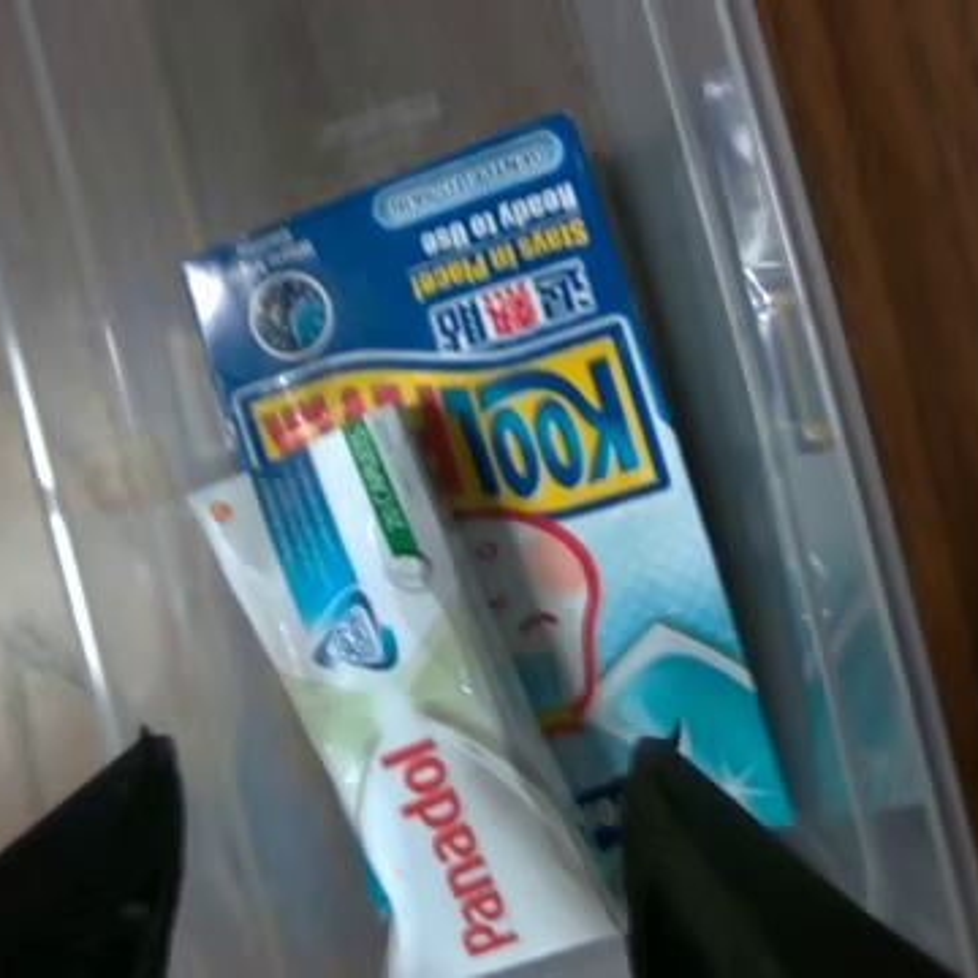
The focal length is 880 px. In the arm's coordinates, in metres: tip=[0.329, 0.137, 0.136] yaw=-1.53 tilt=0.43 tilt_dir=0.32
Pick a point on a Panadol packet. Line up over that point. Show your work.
Panadol packet: pixel (321, 528)
Where the gripper would land: (457, 649)
Gap right in the image ≈ -0.028 m
Gap up in the image ≈ 0.024 m
Image right, in the arm's axes = (cos(yaw), sin(yaw)) = (cos(-1.53), sin(-1.53)) = (0.041, -0.999)
Image up, in the arm's axes = (-sin(yaw), cos(yaw)) = (0.999, 0.041)
Move = gap right × image right + gap up × image up = -0.028 × (0.041, -0.999) + 0.024 × (0.999, 0.041) = (0.023, 0.029) m
New position = tip + move = (0.329, 0.137) + (0.023, 0.029) = (0.352, 0.166) m
Distance to move = √(0.023² + 0.029²) = 0.037 m
Lined up to begin with (within 0.02 m)? 0.037 ≥ 0.02, so no
